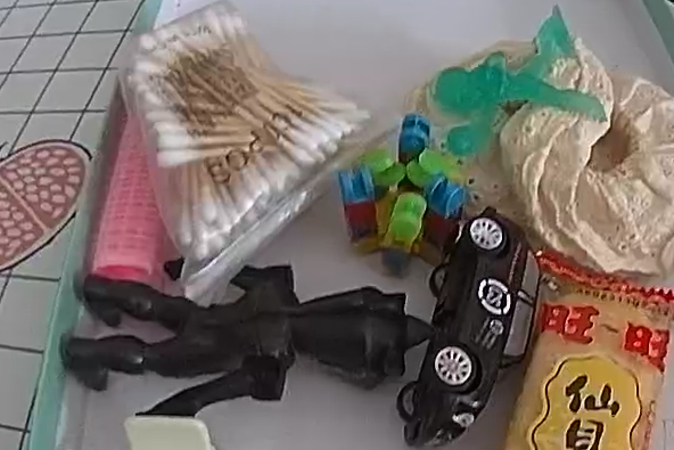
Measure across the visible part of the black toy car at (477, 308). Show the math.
Actual span ≈ 6.8 cm
Edge pixels: (441, 443), (503, 216)
Apparent span = √((503 - 441)² + (443 - 216)²) = 235 px
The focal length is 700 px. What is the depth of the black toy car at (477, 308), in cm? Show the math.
Depth = focal length · actual span / apparent span = 700 · 6.8 / 235 = 20.3 cm
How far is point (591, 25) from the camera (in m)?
0.312
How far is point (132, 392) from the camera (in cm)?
21.0
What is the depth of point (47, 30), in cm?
32.3
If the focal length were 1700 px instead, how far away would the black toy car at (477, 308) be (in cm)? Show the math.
Depth = focal length · actual span / apparent span = 1700 · 6.8 / 235 = 49.2 cm
